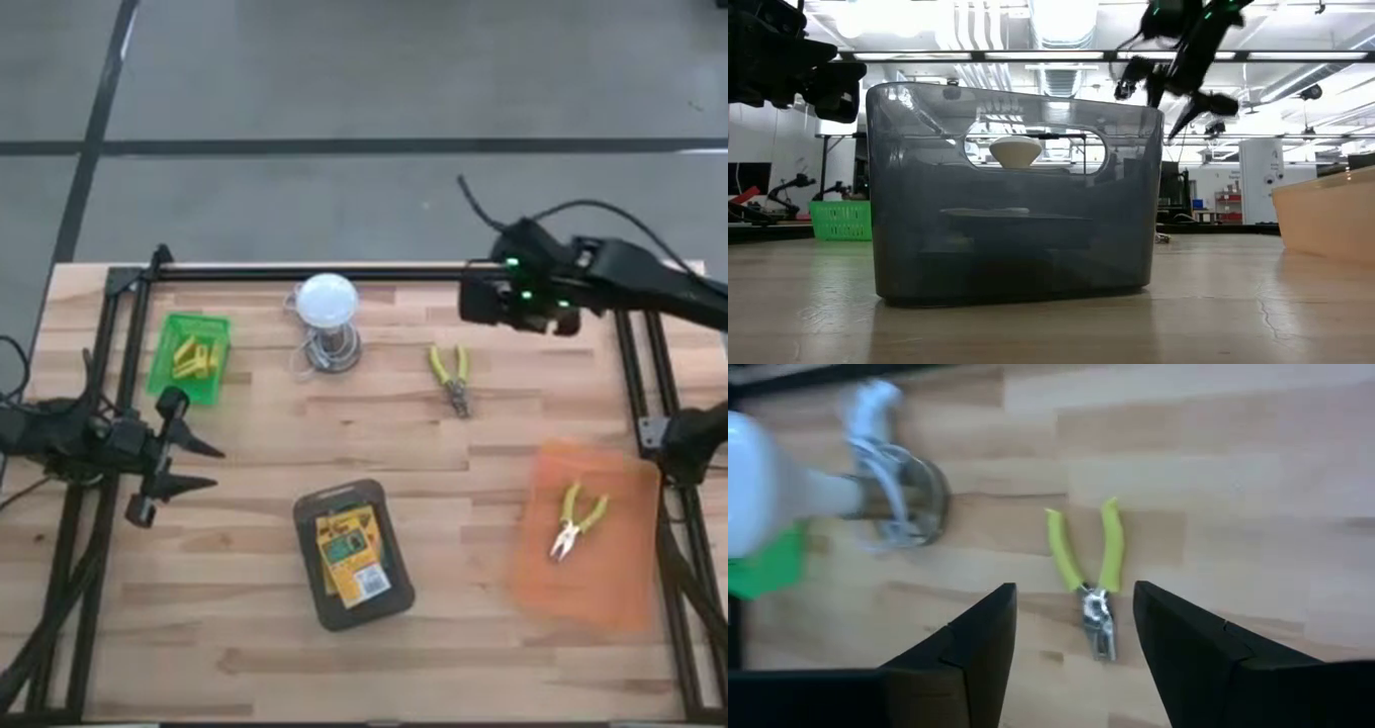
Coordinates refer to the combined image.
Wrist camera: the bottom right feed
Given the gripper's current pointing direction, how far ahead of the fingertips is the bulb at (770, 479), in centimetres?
10.5 centimetres

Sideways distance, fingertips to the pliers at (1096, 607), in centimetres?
3.0 centimetres right

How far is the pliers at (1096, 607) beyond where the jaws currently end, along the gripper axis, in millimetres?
153 millimetres

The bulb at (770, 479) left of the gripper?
yes

